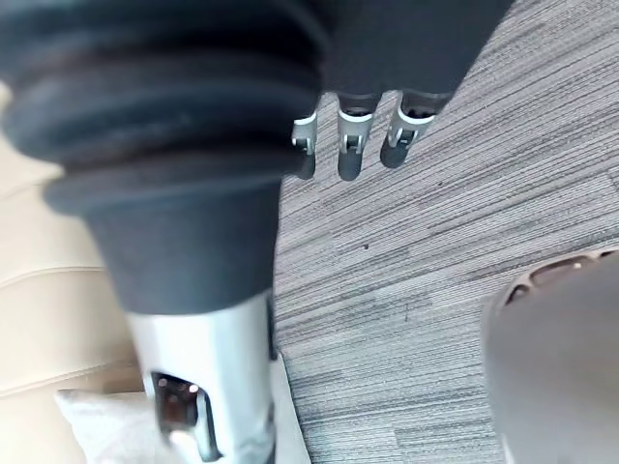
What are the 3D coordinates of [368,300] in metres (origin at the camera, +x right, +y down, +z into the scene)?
(0.130, 0.111, 0.569)

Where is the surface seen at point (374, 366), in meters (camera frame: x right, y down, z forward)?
(0.138, 0.231, 0.547)

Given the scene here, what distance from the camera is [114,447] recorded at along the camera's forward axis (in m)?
0.365

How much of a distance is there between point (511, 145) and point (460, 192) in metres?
0.104

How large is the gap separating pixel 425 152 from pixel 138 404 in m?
0.629

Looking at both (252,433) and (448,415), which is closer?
(252,433)

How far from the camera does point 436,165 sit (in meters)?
0.541

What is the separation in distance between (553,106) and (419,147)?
8.07 inches

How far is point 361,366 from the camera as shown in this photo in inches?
21.98

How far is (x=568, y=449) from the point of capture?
14.6cm

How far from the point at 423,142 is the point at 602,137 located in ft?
0.838

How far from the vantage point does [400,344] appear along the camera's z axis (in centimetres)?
52.8

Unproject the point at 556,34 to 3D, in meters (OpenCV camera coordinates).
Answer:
(0.417, -0.340, 0.465)

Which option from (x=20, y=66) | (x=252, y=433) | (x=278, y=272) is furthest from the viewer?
(x=278, y=272)

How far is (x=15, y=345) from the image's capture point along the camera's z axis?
481 millimetres

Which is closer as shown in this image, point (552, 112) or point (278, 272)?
point (552, 112)

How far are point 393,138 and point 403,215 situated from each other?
1.420ft

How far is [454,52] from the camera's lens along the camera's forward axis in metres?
0.069

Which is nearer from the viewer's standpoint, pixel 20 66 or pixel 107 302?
pixel 20 66

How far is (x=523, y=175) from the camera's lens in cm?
47.2

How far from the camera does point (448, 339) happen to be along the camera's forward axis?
49.3cm

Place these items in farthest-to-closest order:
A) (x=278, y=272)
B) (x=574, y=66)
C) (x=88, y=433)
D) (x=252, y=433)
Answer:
(x=278, y=272)
(x=574, y=66)
(x=88, y=433)
(x=252, y=433)

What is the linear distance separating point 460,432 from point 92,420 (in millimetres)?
542
